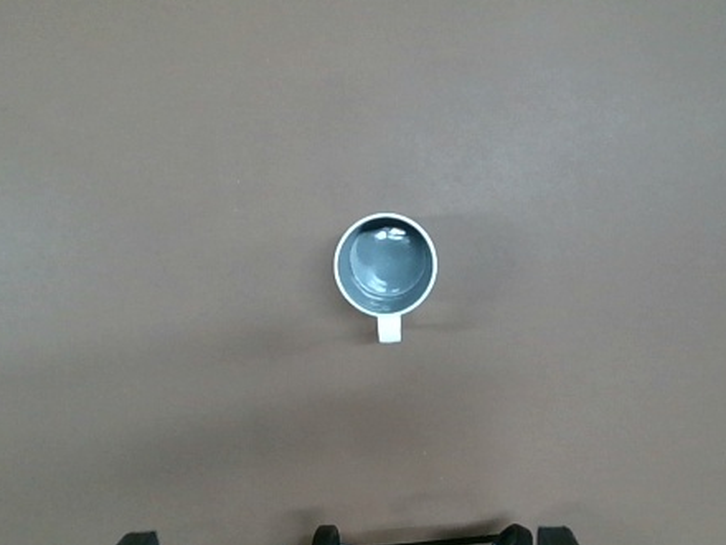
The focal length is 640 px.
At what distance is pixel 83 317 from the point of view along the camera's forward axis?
63.4 cm

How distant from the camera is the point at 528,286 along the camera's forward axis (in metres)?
0.60

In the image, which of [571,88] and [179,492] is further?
[179,492]

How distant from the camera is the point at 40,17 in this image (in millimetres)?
614

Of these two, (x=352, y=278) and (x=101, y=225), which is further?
(x=101, y=225)

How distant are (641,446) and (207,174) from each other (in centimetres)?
49.1

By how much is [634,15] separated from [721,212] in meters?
0.20

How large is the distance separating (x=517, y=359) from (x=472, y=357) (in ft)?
0.14

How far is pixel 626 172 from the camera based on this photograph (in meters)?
0.58

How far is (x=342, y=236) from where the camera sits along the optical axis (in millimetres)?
567

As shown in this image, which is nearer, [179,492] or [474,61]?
[474,61]

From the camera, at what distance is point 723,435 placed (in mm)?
591

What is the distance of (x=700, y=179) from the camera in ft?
1.89

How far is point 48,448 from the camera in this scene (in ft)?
2.12

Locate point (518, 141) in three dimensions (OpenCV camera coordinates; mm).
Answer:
(144, -120, 588)

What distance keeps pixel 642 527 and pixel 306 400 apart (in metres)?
0.36

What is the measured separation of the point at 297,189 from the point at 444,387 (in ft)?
0.77

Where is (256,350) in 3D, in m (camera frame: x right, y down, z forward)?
(-0.103, 0.077, 0.622)

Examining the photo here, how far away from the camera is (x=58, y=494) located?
2.133 ft

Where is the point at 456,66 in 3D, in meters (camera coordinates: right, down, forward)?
(0.085, -0.186, 0.587)

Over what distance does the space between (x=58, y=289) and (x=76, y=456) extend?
0.17 m
